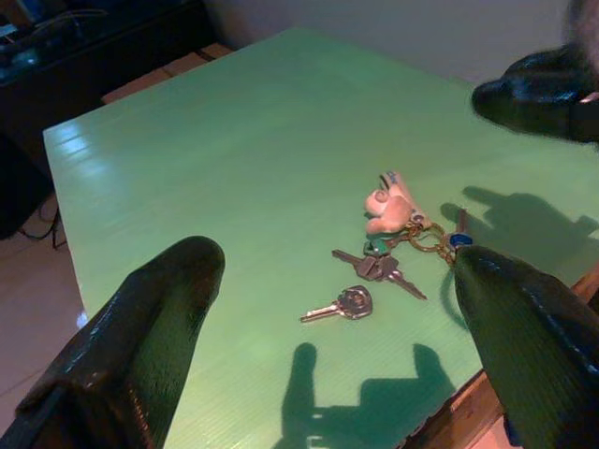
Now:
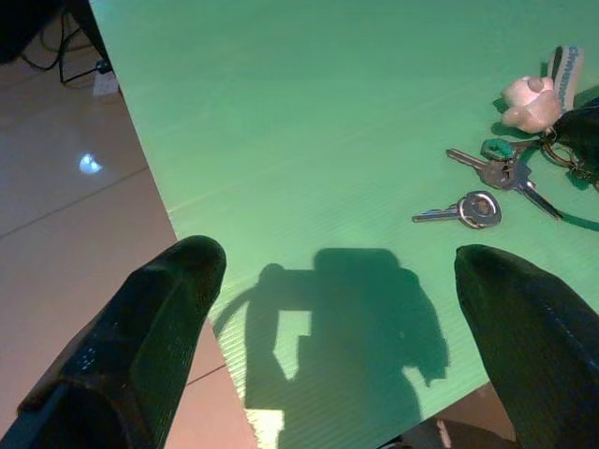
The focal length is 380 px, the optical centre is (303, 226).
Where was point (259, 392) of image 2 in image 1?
out of view
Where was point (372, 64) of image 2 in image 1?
[271, 199]
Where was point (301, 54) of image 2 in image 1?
[217, 201]
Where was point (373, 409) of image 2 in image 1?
out of view
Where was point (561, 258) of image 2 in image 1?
[427, 333]
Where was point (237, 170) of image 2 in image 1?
hidden
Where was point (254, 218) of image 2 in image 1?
hidden
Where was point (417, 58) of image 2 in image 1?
[307, 189]
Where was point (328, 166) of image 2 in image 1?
[234, 287]
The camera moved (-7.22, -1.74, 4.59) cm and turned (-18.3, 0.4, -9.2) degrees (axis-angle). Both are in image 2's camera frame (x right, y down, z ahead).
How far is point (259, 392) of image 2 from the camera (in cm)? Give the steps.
Same point in image 1: out of view, so can't triangulate
Estimated depth ≈ 19.4 cm
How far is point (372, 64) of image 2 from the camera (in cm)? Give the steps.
Same point in image 1: (271, 199)
Lens distortion: small
Without the rotation = (271, 199) rotated by (18.3, -0.4, 9.2) degrees = (281, 65)
Shift in x = 281 - 372 = -91 px
Pixels from centre = 281 - 303 = -22 px
Depth = (focal length · move right - pixels from centre · move ahead) / shift = (380 · (-7.22) - (-22) · 4.59) / (-91) = (-2743.6 - (-100.98)) / (-91) = -2642.62 / (-91) = 29.0 cm
